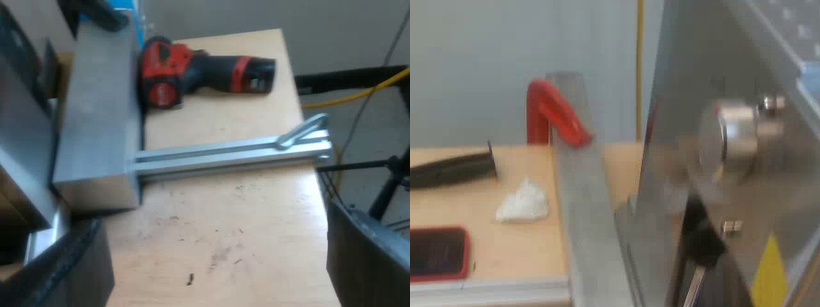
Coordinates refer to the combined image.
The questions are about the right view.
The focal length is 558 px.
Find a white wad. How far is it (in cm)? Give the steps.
Position in the image: (523, 203)
Edges: (502, 201), (546, 199)
Size in pixels = sqrt((546 - 502)^2 + (201 - 199)^2) = 44 px
Physical size: about 4.7 cm
Distance = focal length * physical size / size in pixels = 558 * 4.7 / 44 = 59.6 cm
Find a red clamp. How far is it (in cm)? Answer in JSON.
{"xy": [554, 109], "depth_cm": 64.2}
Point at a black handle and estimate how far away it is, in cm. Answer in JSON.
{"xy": [428, 172], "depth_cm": 63.3}
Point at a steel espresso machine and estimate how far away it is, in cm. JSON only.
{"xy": [739, 193], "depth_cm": 26.5}
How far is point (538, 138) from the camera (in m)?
0.70
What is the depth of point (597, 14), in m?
1.01
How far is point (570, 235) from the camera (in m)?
0.53
